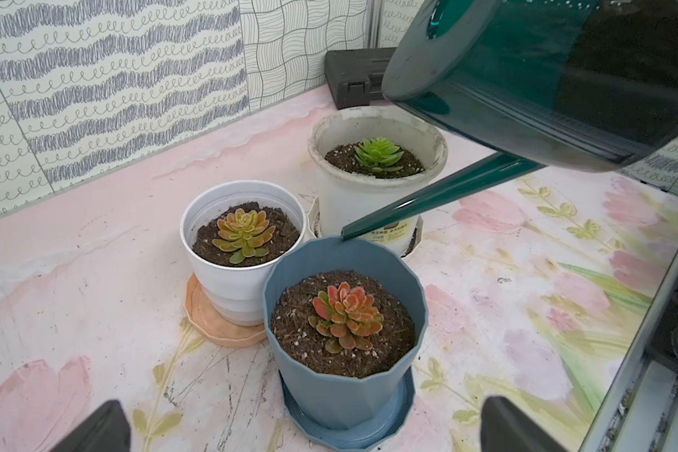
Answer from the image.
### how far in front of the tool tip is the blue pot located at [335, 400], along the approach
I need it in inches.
5.0 in along the approach axis.

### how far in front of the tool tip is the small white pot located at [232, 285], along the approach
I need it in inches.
8.8 in along the approach axis.

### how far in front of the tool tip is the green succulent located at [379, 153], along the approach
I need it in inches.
15.1 in along the approach axis.

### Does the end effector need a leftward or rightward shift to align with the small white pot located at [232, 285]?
Going by the photo, left.

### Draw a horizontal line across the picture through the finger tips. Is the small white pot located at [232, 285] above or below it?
The small white pot located at [232, 285] appears above the finger tips in the picture.

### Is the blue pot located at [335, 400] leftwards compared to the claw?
no

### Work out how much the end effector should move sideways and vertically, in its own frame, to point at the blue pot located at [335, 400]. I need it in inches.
In the gripper's own frame, pointing the fingers straight at the blue pot located at [335, 400] calls for a shift of 0.9 in right and 6.3 in down.

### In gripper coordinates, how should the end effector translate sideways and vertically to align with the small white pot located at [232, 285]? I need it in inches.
It's 2.7 in left and 5.2 in down in the gripper's frame.

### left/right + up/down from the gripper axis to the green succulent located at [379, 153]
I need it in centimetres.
The in-plane displacement from the gripper axis to the green succulent located at [379, 153] amounts to 9.4 cm right and 6.3 cm down.

